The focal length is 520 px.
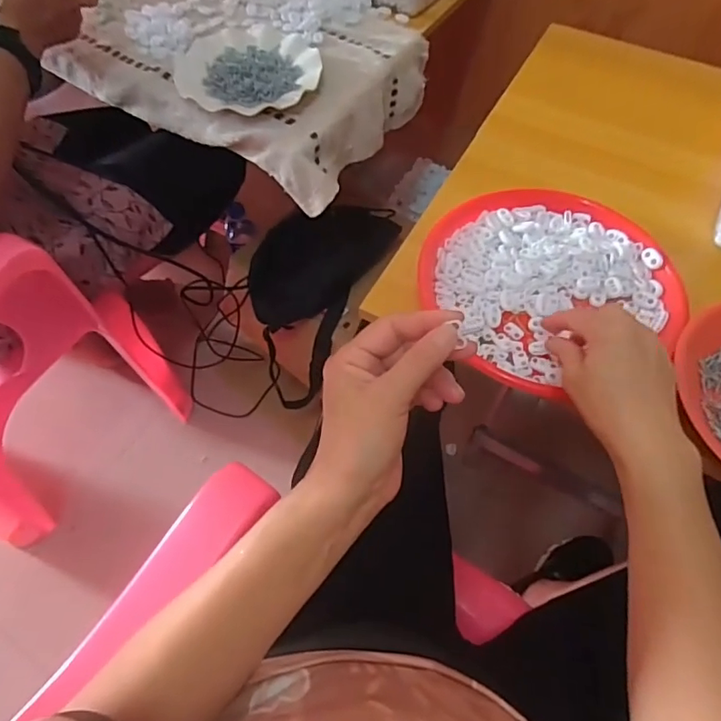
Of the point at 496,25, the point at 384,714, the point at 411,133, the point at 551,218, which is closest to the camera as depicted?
the point at 384,714

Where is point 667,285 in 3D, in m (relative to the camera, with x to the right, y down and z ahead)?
(0.289, -0.070, 0.490)

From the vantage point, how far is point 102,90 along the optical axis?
67.5cm

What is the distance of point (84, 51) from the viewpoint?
685 millimetres

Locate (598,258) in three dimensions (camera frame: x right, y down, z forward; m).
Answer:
(0.231, -0.099, 0.506)

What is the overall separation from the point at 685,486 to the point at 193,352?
0.870 meters

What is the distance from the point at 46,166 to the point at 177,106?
17.3 cm

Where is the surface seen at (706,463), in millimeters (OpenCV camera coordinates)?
(276, 82, 414)

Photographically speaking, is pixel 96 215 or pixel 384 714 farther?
pixel 96 215

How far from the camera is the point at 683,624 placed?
0.963 feet

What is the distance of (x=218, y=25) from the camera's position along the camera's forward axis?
71.4 cm

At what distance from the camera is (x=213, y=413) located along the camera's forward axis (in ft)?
3.200

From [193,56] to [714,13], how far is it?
755 millimetres

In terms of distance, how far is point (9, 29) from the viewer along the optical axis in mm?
515

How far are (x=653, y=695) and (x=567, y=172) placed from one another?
20.85 inches

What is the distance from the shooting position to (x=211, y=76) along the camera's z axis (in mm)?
652

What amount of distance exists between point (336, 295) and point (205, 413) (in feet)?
1.182

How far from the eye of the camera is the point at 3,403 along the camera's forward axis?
66.8 centimetres

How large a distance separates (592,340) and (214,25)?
0.665m

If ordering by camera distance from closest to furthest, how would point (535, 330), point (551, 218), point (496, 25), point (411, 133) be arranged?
point (535, 330) → point (551, 218) → point (496, 25) → point (411, 133)

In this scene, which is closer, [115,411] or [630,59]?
[630,59]

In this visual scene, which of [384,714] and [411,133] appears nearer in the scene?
[384,714]

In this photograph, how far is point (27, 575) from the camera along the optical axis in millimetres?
866
